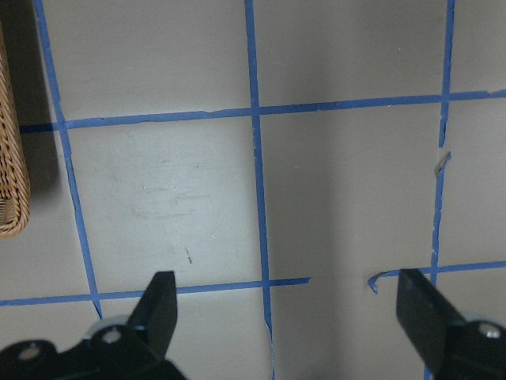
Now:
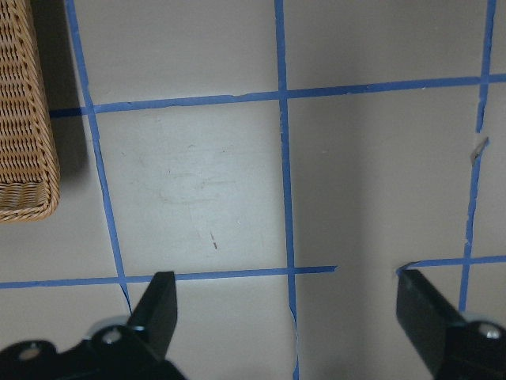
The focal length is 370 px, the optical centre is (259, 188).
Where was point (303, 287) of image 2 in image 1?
[278, 300]
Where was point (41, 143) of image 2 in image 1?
[10, 160]
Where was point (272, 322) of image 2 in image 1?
[247, 335]
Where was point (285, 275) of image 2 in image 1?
[260, 288]
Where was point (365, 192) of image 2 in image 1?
[336, 205]
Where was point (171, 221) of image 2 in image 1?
[145, 236]
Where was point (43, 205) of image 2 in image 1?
[13, 222]
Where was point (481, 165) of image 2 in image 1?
[444, 177]
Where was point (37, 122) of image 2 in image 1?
[7, 138]
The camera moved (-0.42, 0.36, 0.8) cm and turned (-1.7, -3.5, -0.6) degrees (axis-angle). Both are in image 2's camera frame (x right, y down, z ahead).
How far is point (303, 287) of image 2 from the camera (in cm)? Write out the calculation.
In image 1: (278, 300)
Lens distortion: small
Corrected for the turn = (278, 300) rotated by (1.7, 3.5, 0.6) degrees = (299, 289)
Parallax in x = 299 - 303 = -4 px, too small to triangulate
Depth ~ 51.3 cm
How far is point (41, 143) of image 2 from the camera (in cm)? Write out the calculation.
In image 1: (10, 160)
Lens distortion: small
Corrected for the turn = (10, 160) rotated by (1.7, 3.5, 0.6) degrees = (41, 148)
Parallax in y = 148 - 143 = 5 px, too small to triangulate
Depth ~ 39.6 cm
